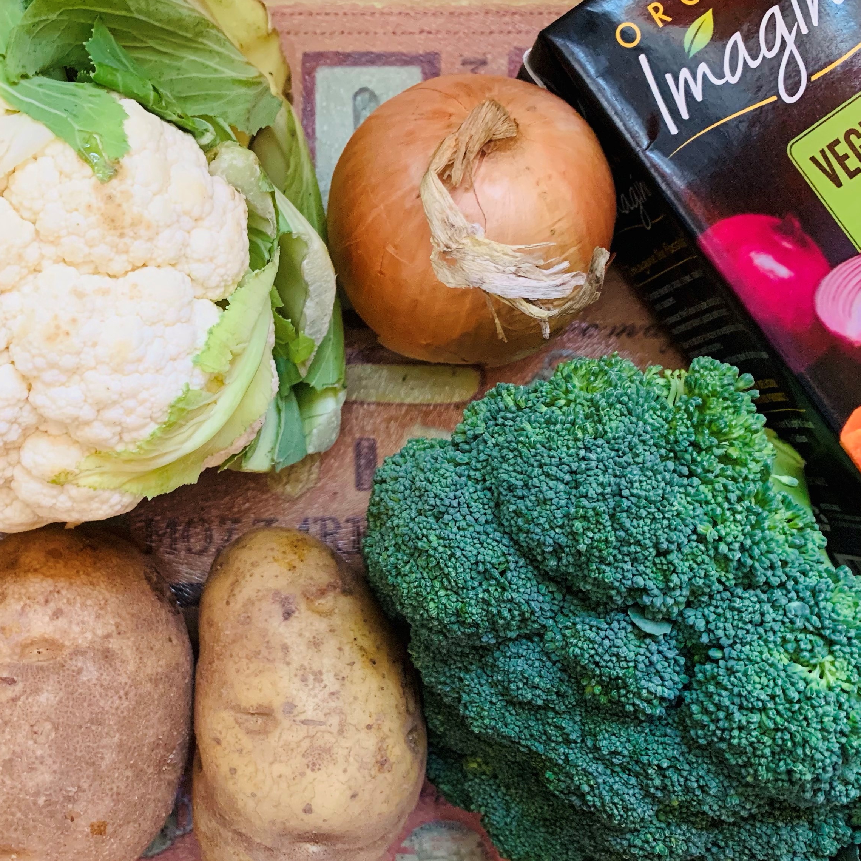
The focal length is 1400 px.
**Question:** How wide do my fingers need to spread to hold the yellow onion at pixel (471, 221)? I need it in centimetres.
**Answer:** Approximately 8.4 centimetres

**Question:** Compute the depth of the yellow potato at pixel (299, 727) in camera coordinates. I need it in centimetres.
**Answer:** Approximately 38.3 centimetres

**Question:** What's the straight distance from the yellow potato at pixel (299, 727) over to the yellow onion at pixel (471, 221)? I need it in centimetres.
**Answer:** Approximately 14.5 centimetres

